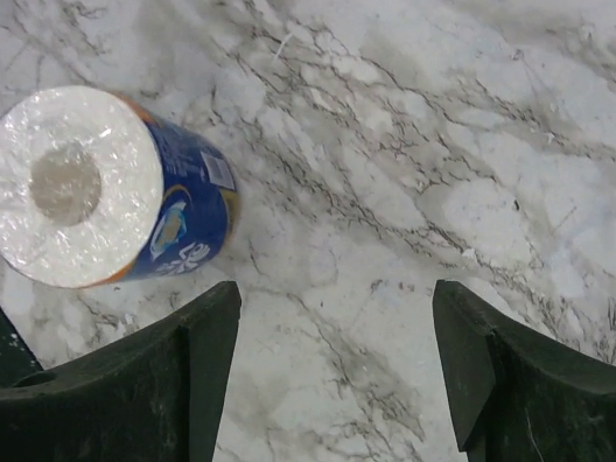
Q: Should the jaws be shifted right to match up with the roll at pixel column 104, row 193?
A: No
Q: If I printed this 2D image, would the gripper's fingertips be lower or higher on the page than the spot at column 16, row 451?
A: Higher
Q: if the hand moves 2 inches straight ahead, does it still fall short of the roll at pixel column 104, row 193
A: Yes
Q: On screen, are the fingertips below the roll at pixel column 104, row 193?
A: Yes
